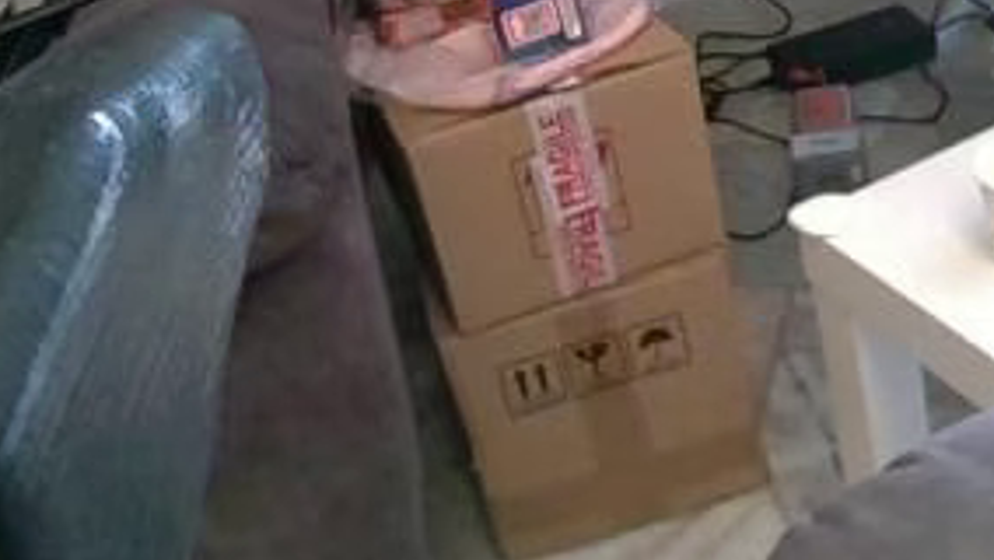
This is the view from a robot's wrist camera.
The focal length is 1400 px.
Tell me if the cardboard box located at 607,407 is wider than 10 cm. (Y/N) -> Y
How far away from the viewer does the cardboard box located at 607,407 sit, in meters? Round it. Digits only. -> 1.14
